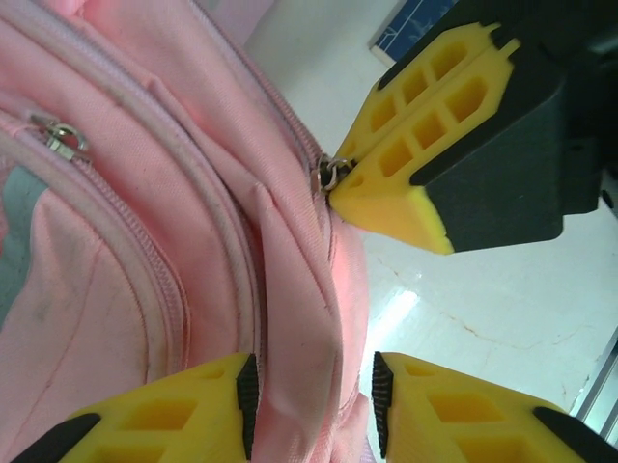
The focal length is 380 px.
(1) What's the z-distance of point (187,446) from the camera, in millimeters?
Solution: 55 millimeters.
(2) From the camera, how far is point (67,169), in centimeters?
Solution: 11.0 centimeters.
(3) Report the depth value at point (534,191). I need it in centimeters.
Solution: 9.6 centimeters.
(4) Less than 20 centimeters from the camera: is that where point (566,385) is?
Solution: No.
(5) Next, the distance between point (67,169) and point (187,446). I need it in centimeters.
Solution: 9.1 centimeters.
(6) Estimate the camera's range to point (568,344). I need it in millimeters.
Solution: 312 millimeters.
